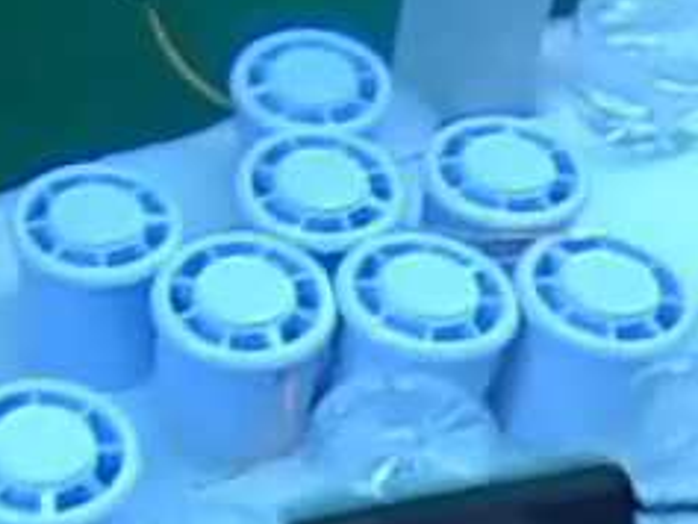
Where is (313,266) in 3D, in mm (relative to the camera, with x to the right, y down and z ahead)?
(-11, 1, 576)

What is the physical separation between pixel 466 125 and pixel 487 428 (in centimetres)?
14.2

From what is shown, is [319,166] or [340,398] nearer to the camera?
[340,398]

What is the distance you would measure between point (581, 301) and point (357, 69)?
0.442 feet

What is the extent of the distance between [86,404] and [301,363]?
0.227 ft

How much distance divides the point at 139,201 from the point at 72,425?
103 millimetres

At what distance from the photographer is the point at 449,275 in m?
0.583

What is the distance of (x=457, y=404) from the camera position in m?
0.540

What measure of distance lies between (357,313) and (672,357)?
9.8cm

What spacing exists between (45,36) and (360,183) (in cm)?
32.0

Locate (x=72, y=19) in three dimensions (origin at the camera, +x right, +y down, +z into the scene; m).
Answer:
(-0.135, -0.119, 0.875)

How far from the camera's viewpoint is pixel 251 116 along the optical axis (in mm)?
641

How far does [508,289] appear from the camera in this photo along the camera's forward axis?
58.1cm

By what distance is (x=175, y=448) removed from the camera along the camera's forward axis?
58.0 centimetres

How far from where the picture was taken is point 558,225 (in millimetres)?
607

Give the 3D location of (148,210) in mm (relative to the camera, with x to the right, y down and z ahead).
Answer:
(-66, -17, 593)

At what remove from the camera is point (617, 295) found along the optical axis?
58.3 cm

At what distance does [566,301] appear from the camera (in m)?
0.579

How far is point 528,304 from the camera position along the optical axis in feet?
1.903
